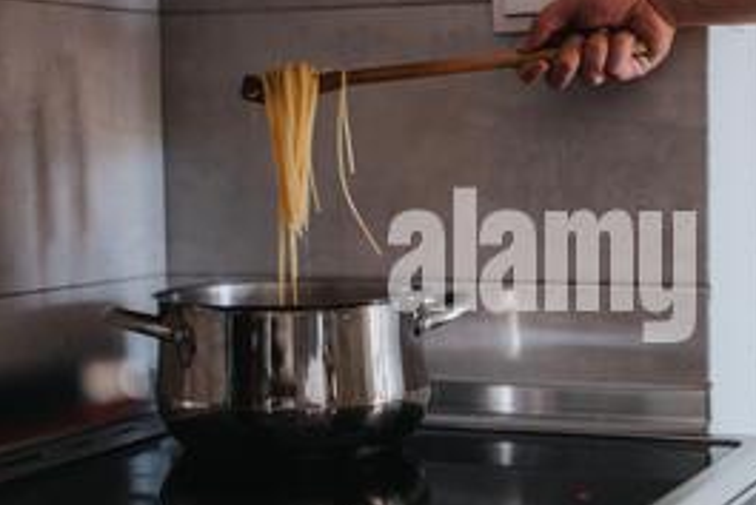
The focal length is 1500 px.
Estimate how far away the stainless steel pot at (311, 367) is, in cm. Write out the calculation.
Opposite edges: (110, 313), (467, 311)
True span ≈ 28.9 cm
Span in pixels = √((467 - 110)² + (313 - 311)²) = 357 px
Distance from the camera = focal length × true span / span in pixels = 1500 × 28.9 / 357 = 121.4 cm
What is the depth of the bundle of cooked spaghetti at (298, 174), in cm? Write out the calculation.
Opposite edges: (279, 67), (297, 300)
True span ≈ 21.2 cm
Span in pixels = √((297 - 279)² + (300 - 67)²) = 234 px
Distance from the camera = focal length × true span / span in pixels = 1500 × 21.2 / 234 = 135.9 cm
